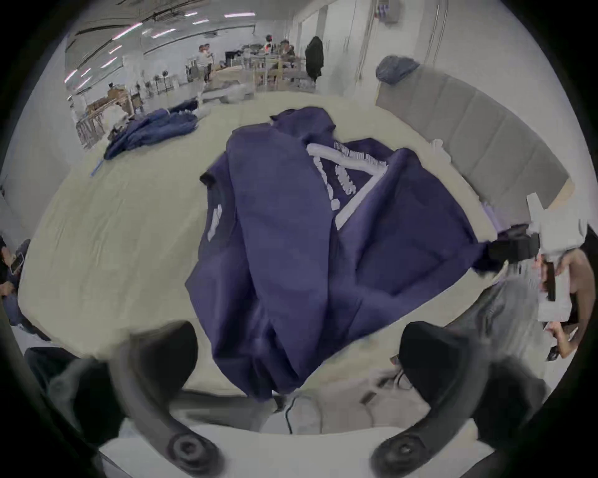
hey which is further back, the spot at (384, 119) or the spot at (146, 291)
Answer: The spot at (384, 119).
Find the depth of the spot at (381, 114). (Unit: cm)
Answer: 72.8 cm.
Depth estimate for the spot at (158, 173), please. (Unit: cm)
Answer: 28.3 cm.
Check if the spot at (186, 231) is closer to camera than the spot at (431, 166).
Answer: Yes.
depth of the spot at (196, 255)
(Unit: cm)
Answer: 20.2 cm.
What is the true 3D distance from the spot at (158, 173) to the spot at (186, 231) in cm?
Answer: 20.0 cm.
